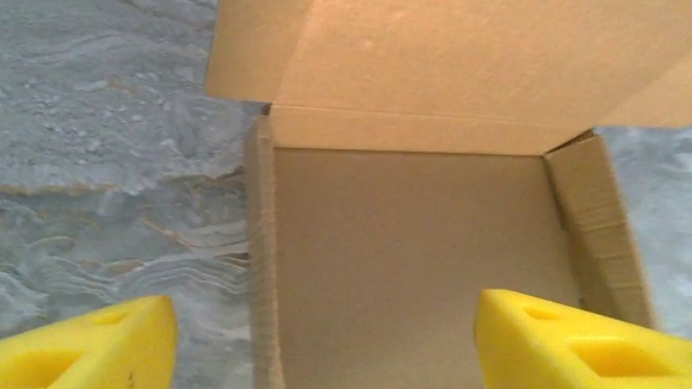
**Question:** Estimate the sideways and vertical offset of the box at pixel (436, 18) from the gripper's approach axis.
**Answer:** Right 1.6 inches, up 1.6 inches.

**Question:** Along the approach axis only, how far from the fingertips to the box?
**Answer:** Approximately 3.9 inches.

